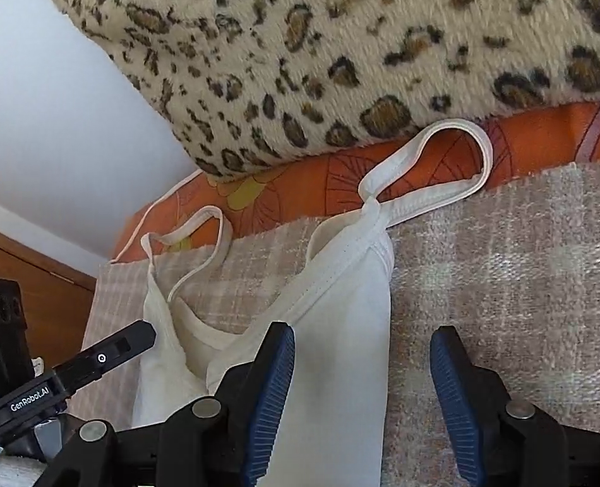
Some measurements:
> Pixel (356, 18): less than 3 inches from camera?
no
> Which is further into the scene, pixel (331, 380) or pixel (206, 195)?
Out of pixel (331, 380) and pixel (206, 195), the one further from the camera is pixel (206, 195).
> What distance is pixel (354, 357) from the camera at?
Along the camera's viewing axis, pixel (354, 357) is 4.9 inches out.
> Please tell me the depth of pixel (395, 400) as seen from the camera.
Along the camera's viewing axis, pixel (395, 400) is 4.9 inches out.
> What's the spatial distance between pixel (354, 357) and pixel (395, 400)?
Pixel (395, 400) lies at a distance from pixel (354, 357) of about 0.9 inches.
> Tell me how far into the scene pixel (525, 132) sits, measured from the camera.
The distance between the camera and pixel (525, 132) comes out to 4.9 inches.
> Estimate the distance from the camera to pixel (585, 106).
The camera depth at pixel (585, 106) is 4.2 inches.
